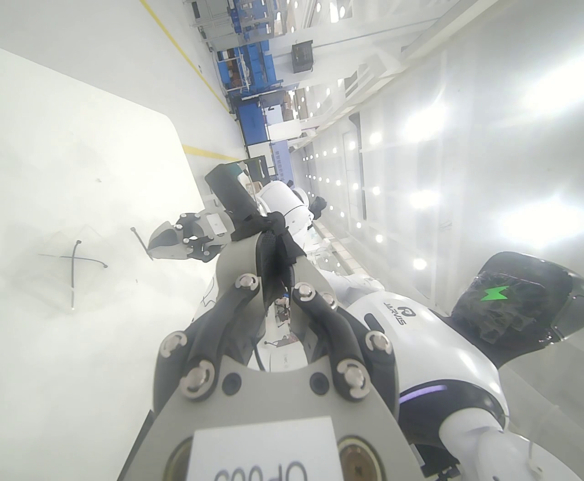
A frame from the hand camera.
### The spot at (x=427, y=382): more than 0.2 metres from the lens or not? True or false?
true

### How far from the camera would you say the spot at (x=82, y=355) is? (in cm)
Estimated at 29.6 centimetres.

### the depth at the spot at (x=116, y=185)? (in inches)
17.0 inches from the camera.

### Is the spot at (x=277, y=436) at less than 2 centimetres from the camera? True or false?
false

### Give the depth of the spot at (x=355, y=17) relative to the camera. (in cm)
Estimated at 419.5 centimetres.

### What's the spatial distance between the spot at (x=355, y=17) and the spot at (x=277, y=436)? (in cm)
About 638.4 centimetres.

